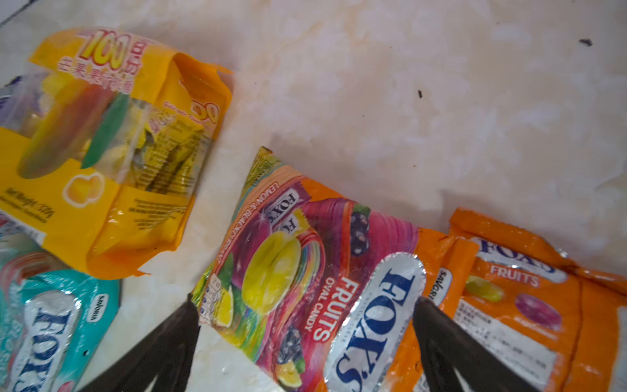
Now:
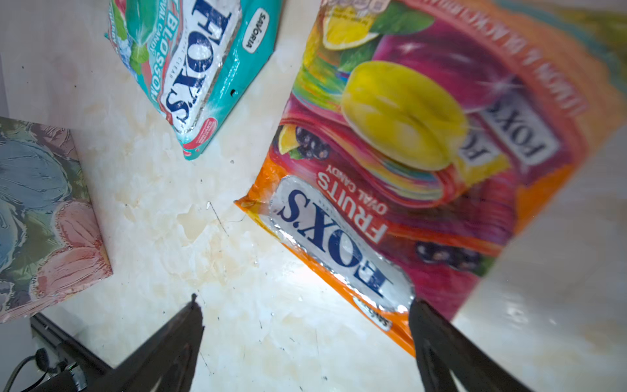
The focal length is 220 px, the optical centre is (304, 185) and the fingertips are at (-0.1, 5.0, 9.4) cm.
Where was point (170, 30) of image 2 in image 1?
[15, 332]
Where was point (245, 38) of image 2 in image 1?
[88, 316]
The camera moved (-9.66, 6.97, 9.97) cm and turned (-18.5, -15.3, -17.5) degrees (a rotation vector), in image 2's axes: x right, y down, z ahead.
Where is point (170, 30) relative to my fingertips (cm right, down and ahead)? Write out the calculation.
Same point in image 1: (15, 332)
Lens distortion: small, but non-square pixels can throw off triangulation
Depth ≈ 14.1 cm
Right of the camera ≈ -8.6 cm
Down from the camera ≈ -9.3 cm
Offset = (right, down, depth) - fingertips = (-8.6, -9.3, 14.1) - (-0.1, 5.0, 9.4) = (-8.5, -14.3, 4.7) cm
Between the fingers? no
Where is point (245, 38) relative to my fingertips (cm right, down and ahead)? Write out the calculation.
Same point in image 1: (88, 316)
Lens distortion: small, but non-square pixels can throw off triangulation
Depth ≈ 13.7 cm
Right of the camera ≈ -3.7 cm
Down from the camera ≈ -8.6 cm
Offset = (right, down, depth) - fingertips = (-3.7, -8.6, 13.7) - (-0.1, 5.0, 9.4) = (-3.6, -13.6, 4.3) cm
Between the fingers? no
